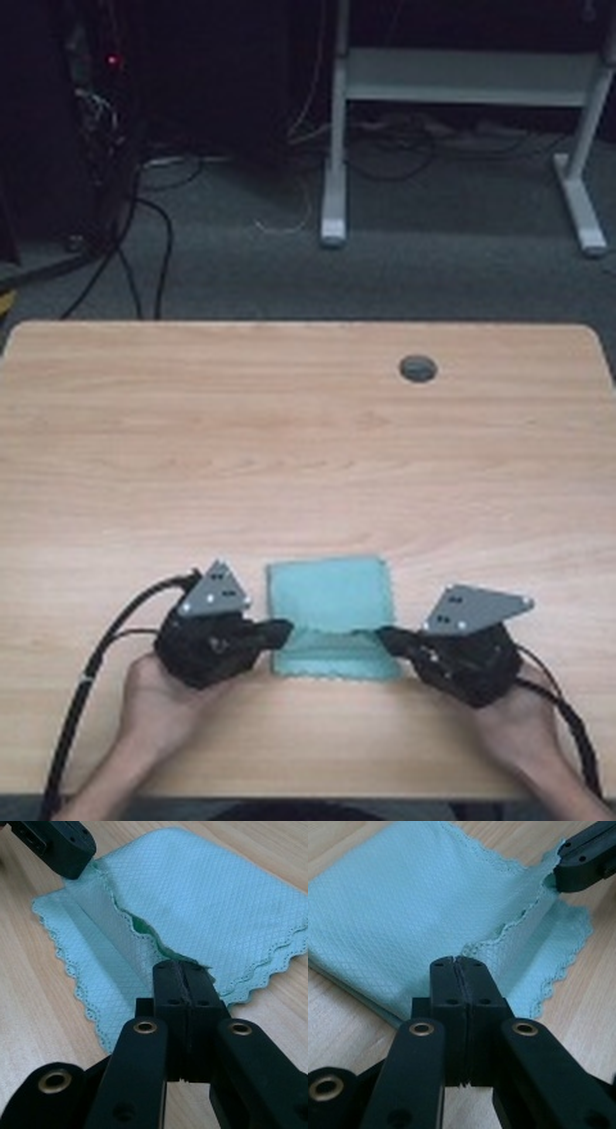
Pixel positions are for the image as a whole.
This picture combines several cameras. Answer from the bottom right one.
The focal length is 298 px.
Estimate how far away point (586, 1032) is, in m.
0.134
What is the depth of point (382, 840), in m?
0.163
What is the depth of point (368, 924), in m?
0.121
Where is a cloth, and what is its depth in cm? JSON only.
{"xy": [409, 903], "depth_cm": 14.2}
